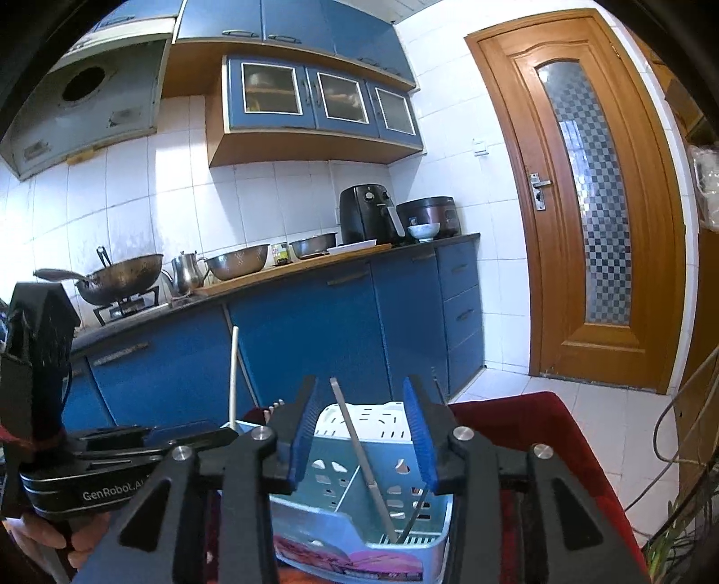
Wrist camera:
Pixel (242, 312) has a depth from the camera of 632mm.
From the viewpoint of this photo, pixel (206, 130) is 888mm away.
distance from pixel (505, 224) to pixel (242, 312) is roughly 1270mm
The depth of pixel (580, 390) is 1034mm.
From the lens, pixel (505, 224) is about 1225mm away.
